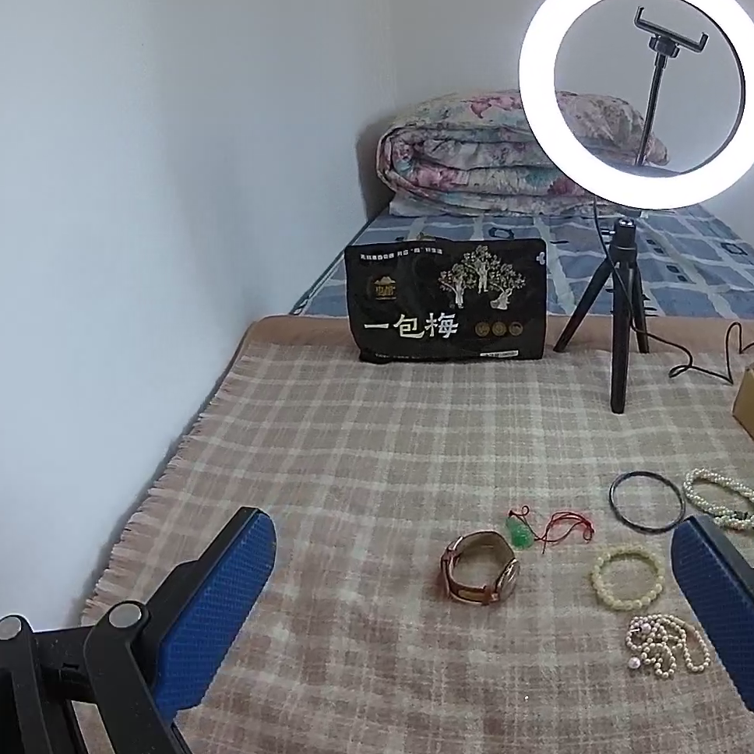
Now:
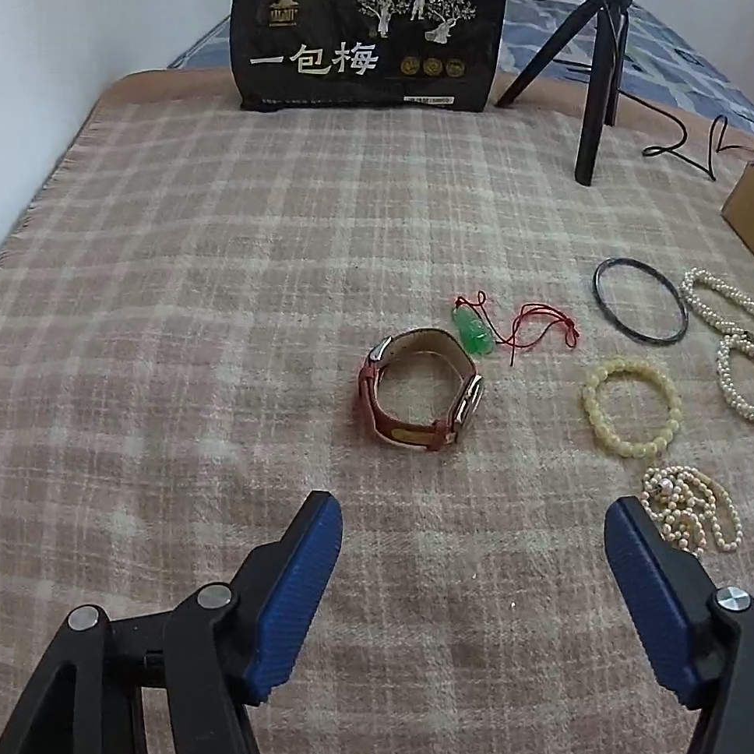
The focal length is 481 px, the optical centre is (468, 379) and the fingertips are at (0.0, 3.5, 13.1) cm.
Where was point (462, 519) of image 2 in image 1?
[499, 645]
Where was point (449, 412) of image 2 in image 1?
[495, 580]
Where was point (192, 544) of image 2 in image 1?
[327, 649]
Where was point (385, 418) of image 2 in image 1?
[455, 584]
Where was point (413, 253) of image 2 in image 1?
[483, 481]
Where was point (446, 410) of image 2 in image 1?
[493, 579]
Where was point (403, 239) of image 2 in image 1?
[476, 471]
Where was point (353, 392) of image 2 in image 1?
[437, 568]
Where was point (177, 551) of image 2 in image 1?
[315, 652]
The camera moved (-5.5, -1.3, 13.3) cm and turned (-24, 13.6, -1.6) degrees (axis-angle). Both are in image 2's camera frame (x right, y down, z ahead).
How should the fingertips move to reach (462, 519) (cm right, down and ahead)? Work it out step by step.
Same point in image 1: (499, 645)
Lens distortion: too large to triangulate
Estimated depth ≈ 20.3 cm
Right of the camera ≈ -0.3 cm
Down from the camera ≈ 6.1 cm
From the fingertips = (right, down, depth) - fingertips = (-0.3, 6.1, 20.3) - (0.0, 3.5, 13.1) = (-0.3, 2.6, 7.2) cm
Would the fingertips close on that exact spot? no
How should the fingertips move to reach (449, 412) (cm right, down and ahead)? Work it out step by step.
Same point in image 1: (495, 580)
Lens distortion: small
Without the rotation = (495, 580) rotated by (24, -13.6, 1.6) degrees = (378, 367)
Disparity in x = 378 - 449 = -71 px
Pixels from centre = 378 - 468 = -90 px
Depth = (focal length · move right - pixels from centre · move ahead) / disparity = (481 · (-5.5) - (-90) · 13.3) / (-71) = (-2645.5 - (-1197)) / (-71) = -1448.5 / (-71) = 20.4 cm
Right of the camera = (x - centre x) · depth / focal length = (449 - 468) · 20.4 / 481 = -0.8 cm
Down from the camera = (y - centre y) · depth / focal length = (412 - 379) · 20.4 / 481 = 1.4 cm
From the fingertips = (right, down, depth) - fingertips = (-0.8, 1.4, 20.4) - (0.0, 3.5, 13.1) = (-0.8, -2.1, 7.3) cm
Would the fingertips close on that exact spot? no
